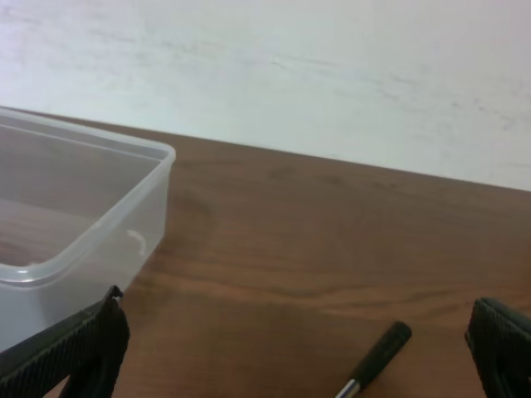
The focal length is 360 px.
closest to claw, the screwdriver or the container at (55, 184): the screwdriver
